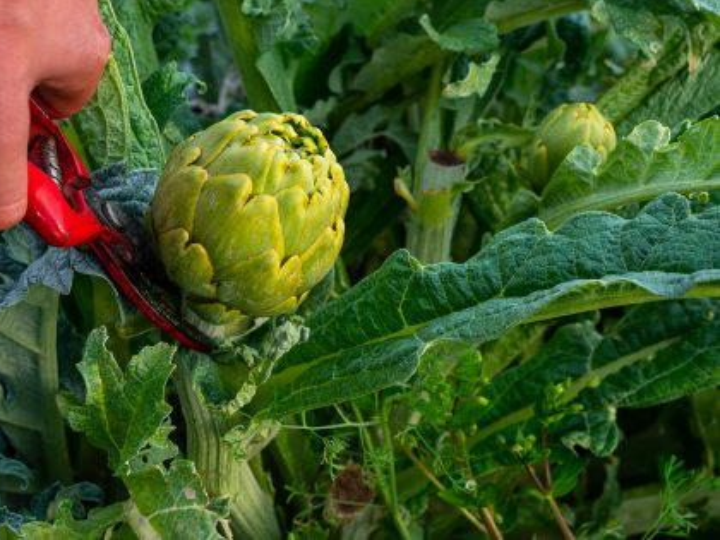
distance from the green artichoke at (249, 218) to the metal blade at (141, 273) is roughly sixty-seven millimetres
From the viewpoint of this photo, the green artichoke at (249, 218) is six hundred sixty-four millimetres away.
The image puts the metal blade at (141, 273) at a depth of seven hundred nine millimetres.
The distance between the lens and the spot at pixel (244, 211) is six hundred sixty-three millimetres.
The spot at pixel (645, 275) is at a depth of six hundred seventy-three millimetres.
